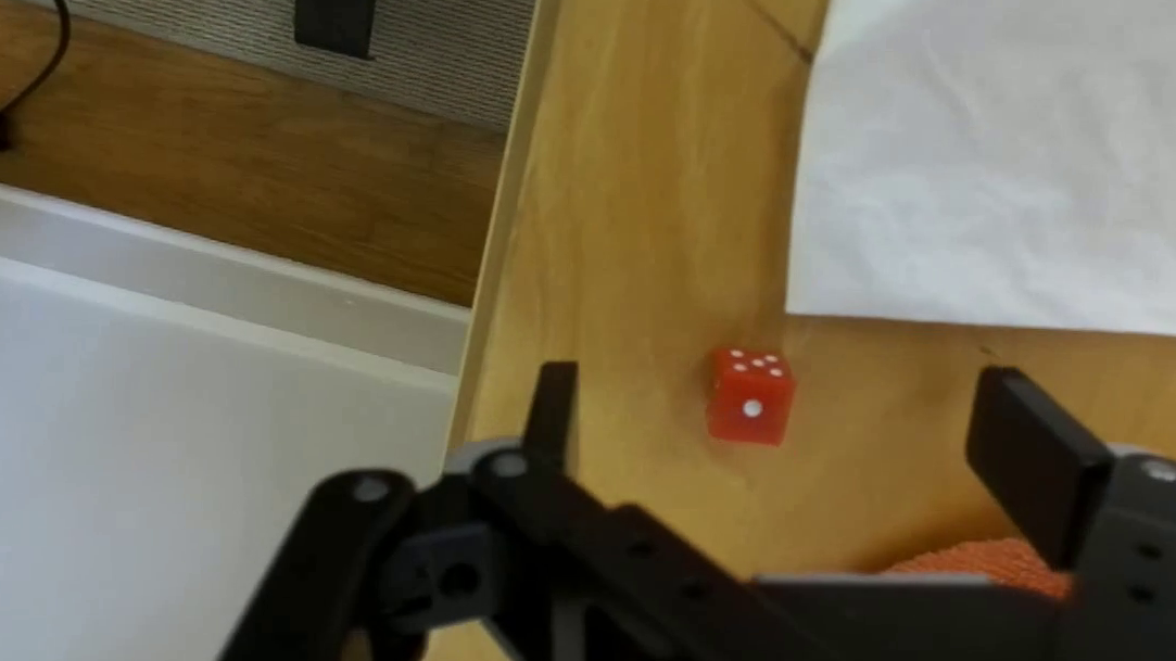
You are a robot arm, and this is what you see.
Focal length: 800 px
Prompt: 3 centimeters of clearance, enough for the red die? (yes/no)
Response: Yes

